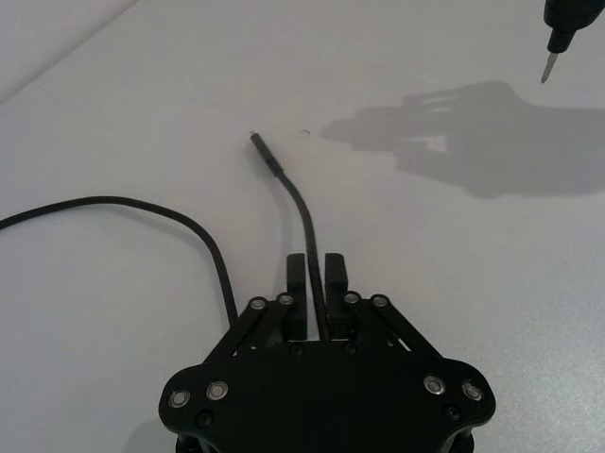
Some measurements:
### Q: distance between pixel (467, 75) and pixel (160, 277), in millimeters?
It comes to 261 mm.

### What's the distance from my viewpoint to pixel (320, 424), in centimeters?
About 8.9 cm from the camera.

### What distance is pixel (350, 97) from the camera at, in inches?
Looks like 11.0 in.

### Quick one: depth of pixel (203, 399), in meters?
Depth: 0.095 m.

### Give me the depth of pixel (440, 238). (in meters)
0.197 m.

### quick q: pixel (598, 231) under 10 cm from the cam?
no

